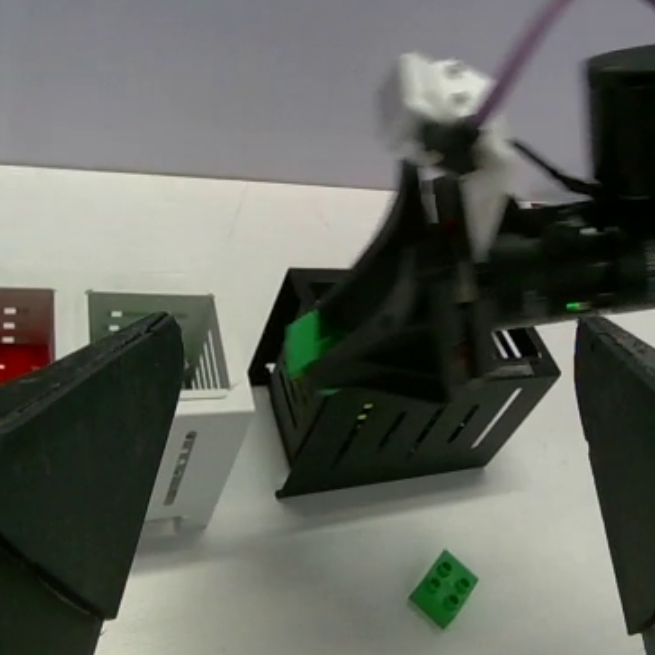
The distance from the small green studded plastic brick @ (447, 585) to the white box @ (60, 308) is 313 mm.
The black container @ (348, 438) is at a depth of 482 mm.
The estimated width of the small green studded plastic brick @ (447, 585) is 41 mm.
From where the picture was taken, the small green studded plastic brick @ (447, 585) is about 487 mm away.
